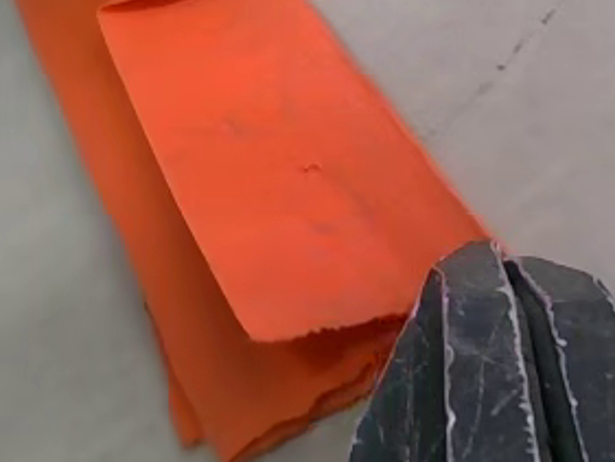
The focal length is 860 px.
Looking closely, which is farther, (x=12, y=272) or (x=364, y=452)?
(x=12, y=272)

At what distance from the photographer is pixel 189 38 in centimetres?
13.5

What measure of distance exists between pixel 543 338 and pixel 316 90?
0.06m

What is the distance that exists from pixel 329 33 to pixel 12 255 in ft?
0.18

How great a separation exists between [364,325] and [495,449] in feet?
0.13

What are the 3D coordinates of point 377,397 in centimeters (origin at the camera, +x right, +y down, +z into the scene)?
(0.6, 1.4, 7.5)

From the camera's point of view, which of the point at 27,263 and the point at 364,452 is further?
the point at 27,263

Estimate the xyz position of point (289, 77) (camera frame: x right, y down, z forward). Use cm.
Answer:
(-0.2, -2.2, 12.6)

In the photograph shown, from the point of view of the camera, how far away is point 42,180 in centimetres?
13.1

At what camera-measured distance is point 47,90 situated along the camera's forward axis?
14.0 cm

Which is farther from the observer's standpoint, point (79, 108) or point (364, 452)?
point (79, 108)

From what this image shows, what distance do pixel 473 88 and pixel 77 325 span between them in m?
0.06

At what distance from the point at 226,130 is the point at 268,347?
0.03 m

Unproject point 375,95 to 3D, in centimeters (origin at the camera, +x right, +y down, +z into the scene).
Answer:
(1.0, -1.9, 12.1)

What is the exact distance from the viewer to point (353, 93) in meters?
0.12

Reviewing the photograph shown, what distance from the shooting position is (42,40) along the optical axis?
14.6 centimetres

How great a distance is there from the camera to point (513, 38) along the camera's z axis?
119 mm

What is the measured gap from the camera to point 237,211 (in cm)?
11.3

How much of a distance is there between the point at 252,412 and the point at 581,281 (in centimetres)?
4.0

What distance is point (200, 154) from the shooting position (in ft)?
0.39

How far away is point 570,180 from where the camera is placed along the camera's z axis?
106 millimetres
